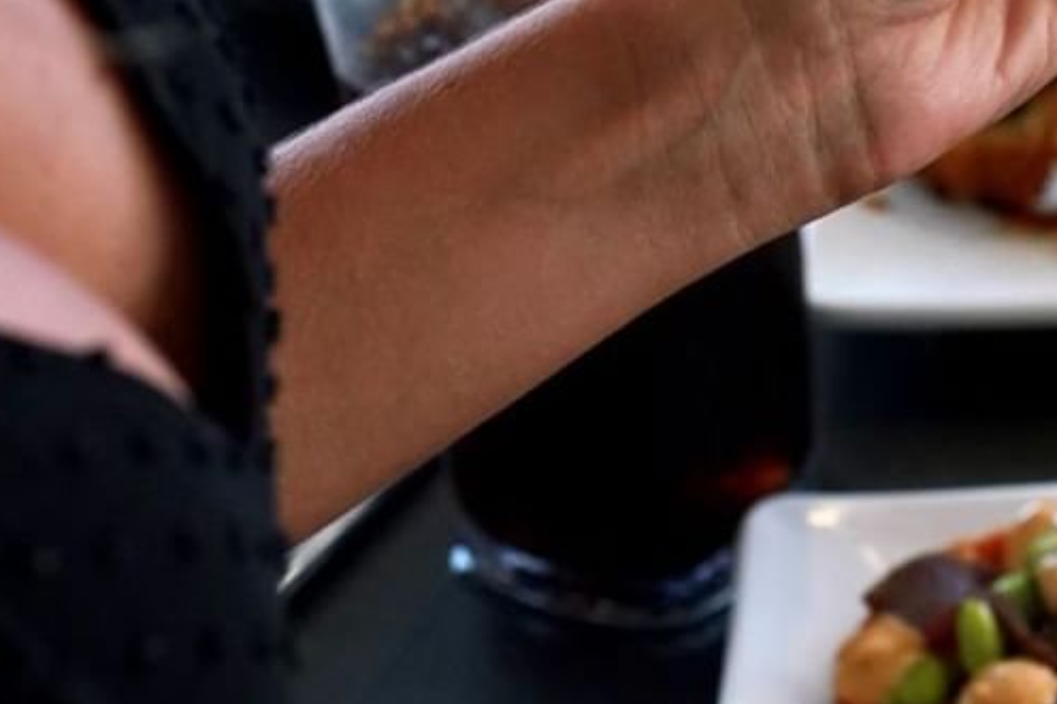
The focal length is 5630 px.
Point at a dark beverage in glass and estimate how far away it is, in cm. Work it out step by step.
Position in the image: (644, 453)
Edges: (508, 592), (804, 282)
Span in the image = sqrt((804 - 508)**2 + (592 - 282)**2) = 429 px
Actual span ~ 8.7 cm
Distance = focal length * actual span / span in the image = 5630 * 8.7 / 429 = 114.2 cm
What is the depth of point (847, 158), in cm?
108.3
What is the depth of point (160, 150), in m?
0.93
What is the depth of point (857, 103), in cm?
108.1
